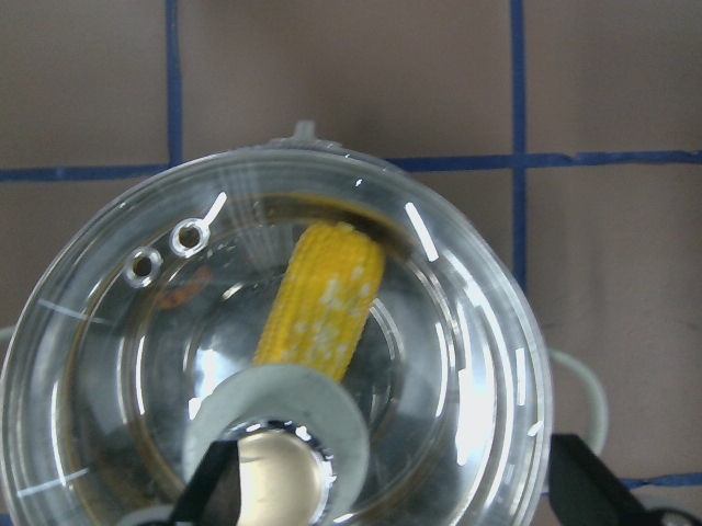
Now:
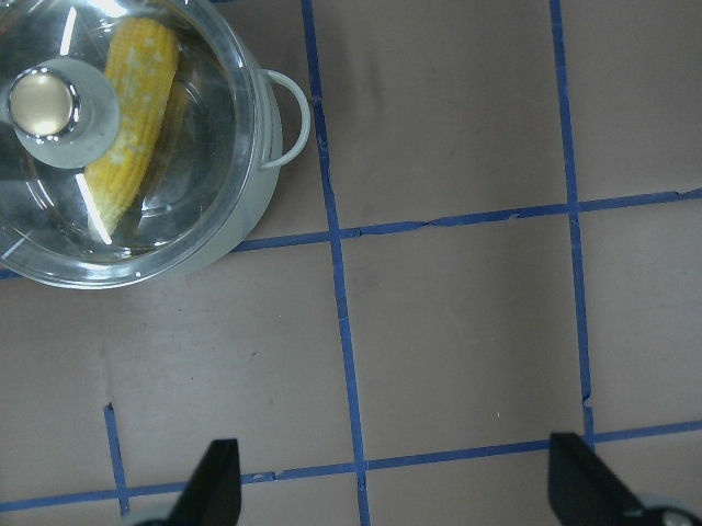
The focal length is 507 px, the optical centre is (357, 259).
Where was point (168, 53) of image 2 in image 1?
[376, 283]
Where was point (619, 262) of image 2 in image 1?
out of view
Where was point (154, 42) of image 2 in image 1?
[363, 271]
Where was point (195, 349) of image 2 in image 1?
out of view
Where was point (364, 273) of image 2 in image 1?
out of view
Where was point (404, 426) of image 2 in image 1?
out of view
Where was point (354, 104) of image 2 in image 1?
[570, 320]
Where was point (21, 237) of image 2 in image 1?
out of view
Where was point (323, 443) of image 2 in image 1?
out of view
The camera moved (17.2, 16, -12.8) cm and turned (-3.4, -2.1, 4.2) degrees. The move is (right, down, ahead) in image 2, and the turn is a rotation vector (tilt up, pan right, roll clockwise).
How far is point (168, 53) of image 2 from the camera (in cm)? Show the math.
Same point in image 1: (376, 283)
Lens distortion: small
Without the rotation = (376, 283) rotated by (3.4, 2.1, -4.2) degrees = (395, 251)
Parallax in x = 395 - 168 = 227 px
Pixels from centre = 395 - 357 = 38 px
Depth = (focal length * move right - pixels from centre * move ahead) / parallax = (507 * 17.2 - 38 * (-12.8)) / 227 = (8720.4 - (-486.4)) / 227 = 9206.8 / 227 = 40.6 cm
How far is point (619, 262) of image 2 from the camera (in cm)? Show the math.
Same point in image 1: out of view, so can't triangulate
Depth by eye: about 50.5 cm
